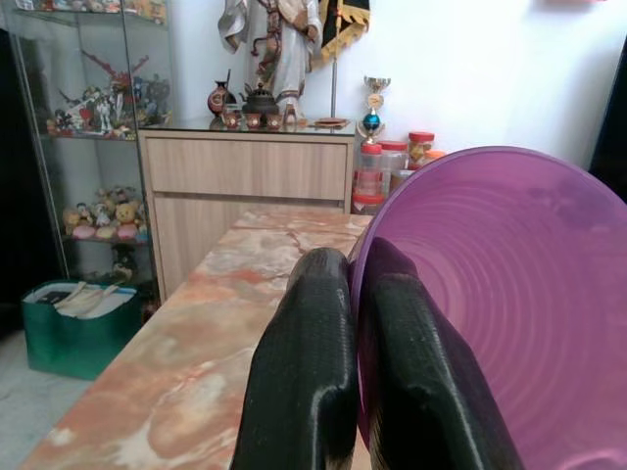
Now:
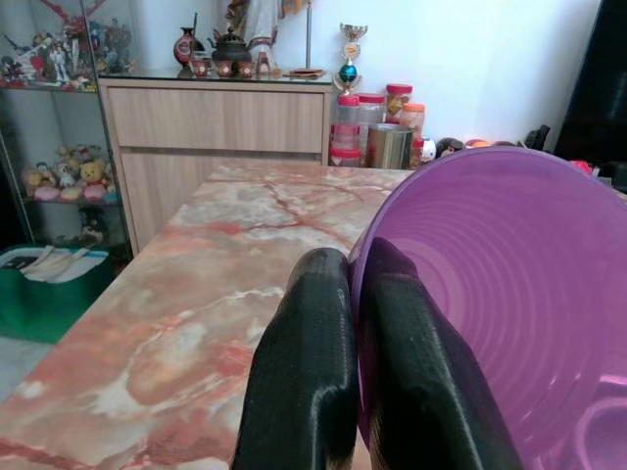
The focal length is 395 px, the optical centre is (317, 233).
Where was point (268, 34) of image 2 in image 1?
[296, 88]
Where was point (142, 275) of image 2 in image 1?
[167, 323]
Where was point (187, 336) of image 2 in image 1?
[207, 388]
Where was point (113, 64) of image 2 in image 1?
[152, 114]
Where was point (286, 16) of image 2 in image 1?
[313, 70]
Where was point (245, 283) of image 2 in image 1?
hidden
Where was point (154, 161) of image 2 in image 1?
[184, 205]
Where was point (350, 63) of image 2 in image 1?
[373, 112]
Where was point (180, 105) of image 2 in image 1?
[211, 154]
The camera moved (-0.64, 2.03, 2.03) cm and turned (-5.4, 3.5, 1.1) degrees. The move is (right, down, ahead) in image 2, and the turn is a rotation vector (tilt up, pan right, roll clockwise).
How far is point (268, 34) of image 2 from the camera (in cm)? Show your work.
In image 1: (296, 88)
Lens distortion: small
Corrected for the turn = (296, 88) rotated by (5.4, -3.5, -1.1) degrees = (267, 44)
Parallax in y = 44 - 34 = 10 px
Pixels from centre = 44 - 233 = -189 px
Depth = (focal length * move down - pixels from centre * move ahead) / parallax = (395 * 2.03 - (-189) * 2.03) / 10 = (801.85 - (-383.67)) / 10 = 1185.52 / 10 = 118.6 cm
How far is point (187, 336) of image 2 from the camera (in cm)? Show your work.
In image 1: (207, 388)
Lens distortion: small
Corrected for the turn = (207, 388) rotated by (5.4, -3.5, -1.1) degrees = (187, 351)
Parallax in y = 351 - 336 = 15 px
Pixels from centre = 351 - 233 = 118 px
Depth = (focal length * move down - pixels from centre * move ahead) / parallax = (395 * 2.03 - 118 * 2.03) / 15 = (801.85 - 239.54) / 15 = 562.31 / 15 = 37.5 cm
